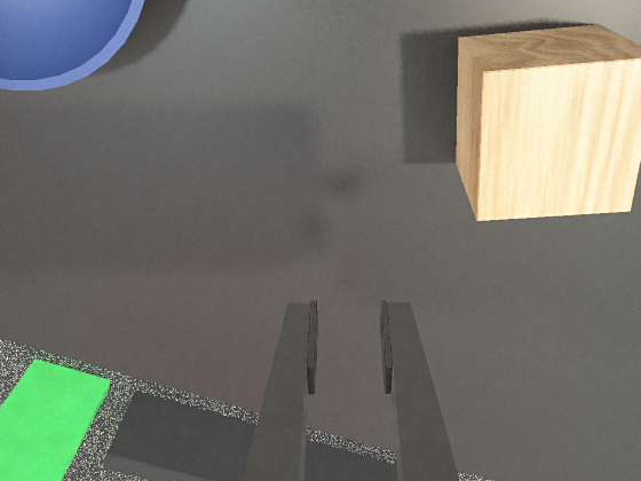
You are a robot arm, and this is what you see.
1. Less than 8 cm between the lens and the block near (552, 120)? Return a boolean.
False
2. What's the depth of the point at (389, 73) in this frame? Use a full sentence.
Seen from the camera, the point at (389, 73) lies at a depth of 18.0 cm.
3. Depth reading at the point at (361, 196)? Use a full sentence.
The point at (361, 196) lies at roughly 20.2 cm from the camera.
